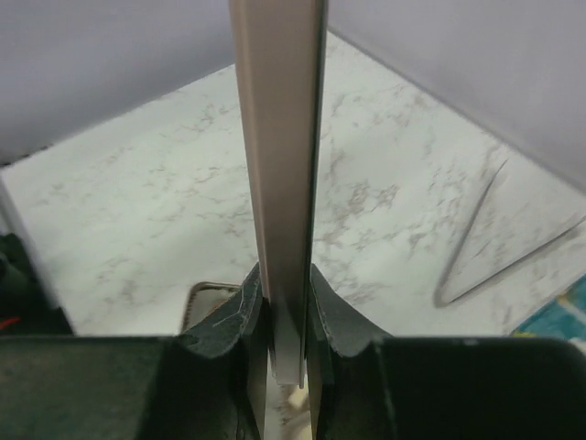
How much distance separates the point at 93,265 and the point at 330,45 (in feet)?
2.10

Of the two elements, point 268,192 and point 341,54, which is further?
point 341,54

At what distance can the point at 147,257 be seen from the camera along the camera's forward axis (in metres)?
0.49

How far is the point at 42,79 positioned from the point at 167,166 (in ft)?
0.86

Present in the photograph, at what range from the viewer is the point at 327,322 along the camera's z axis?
86 mm

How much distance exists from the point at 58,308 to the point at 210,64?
1.866 feet

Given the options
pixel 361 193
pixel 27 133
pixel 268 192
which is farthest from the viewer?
pixel 27 133

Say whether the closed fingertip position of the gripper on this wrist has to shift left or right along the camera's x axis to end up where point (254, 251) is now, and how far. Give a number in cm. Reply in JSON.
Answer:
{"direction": "left", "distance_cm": 5.0}

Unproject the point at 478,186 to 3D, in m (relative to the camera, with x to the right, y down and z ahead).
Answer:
(0.298, -0.054, 0.566)

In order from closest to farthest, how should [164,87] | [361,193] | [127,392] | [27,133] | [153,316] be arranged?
[127,392]
[153,316]
[361,193]
[27,133]
[164,87]

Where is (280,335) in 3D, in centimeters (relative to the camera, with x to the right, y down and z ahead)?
(-0.4, 3.9, 12.2)

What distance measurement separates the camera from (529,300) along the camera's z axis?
46.3cm

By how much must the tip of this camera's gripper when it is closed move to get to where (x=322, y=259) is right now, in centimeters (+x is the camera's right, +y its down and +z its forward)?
(4.5, 3.3, 34.5)

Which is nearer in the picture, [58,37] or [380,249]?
[380,249]

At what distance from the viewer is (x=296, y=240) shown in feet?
0.29

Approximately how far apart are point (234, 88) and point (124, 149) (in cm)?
23.8

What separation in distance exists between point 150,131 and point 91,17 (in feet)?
0.65

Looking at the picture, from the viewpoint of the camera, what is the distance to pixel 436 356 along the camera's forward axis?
0.03 metres

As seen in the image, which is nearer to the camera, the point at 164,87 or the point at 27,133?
the point at 27,133

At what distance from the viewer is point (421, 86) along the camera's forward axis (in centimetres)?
70.1

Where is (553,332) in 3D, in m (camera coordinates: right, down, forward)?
(0.324, 0.137, 0.437)

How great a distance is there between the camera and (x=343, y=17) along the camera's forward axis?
781 mm

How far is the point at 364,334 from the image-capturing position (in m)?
0.08

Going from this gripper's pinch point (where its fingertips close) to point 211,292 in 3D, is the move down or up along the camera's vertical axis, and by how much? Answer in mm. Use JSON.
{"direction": "down", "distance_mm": 65}

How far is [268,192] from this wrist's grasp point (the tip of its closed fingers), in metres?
0.08

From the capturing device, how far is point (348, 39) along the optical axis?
0.79 metres

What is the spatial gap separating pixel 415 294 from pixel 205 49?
632 millimetres
